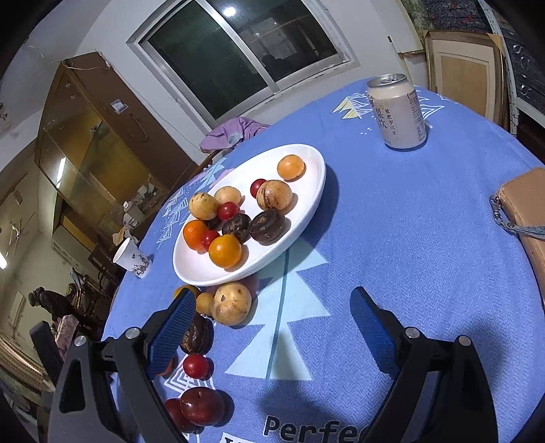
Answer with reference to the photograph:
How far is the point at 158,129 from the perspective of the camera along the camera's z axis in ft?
4.041

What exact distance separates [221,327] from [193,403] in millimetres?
94

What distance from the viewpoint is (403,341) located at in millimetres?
63

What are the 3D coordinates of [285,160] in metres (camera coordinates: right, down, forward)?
(0.016, -0.102, 0.284)

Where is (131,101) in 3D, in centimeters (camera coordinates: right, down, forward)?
(-101.3, -93.5, 101.9)

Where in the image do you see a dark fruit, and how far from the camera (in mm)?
(198, 332), 193 mm

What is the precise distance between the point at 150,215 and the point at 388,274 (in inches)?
54.39

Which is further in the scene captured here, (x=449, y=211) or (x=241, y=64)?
(x=241, y=64)

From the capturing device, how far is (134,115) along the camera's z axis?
1030 mm

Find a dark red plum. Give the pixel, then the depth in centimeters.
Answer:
[203, 406], 11.8 centimeters

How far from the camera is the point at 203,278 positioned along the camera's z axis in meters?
0.239

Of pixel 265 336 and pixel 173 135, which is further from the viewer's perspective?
pixel 173 135

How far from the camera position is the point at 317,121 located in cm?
41.1

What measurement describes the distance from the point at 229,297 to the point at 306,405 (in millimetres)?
119

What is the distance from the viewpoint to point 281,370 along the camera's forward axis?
0.141 meters

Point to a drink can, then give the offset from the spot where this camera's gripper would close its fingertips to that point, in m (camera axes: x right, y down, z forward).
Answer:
[397,112], offset (0.139, -0.172, 0.050)

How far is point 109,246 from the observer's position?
5.293ft

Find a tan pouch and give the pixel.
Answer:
[525, 211]

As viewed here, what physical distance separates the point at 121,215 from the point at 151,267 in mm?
1525

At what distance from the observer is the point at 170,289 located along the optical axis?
315 mm

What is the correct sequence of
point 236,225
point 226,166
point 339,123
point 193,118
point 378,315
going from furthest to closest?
point 193,118, point 226,166, point 339,123, point 236,225, point 378,315

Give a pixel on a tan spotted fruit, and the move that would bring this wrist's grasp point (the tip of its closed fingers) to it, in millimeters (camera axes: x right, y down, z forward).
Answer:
(232, 303), offset (-39, 29, 54)
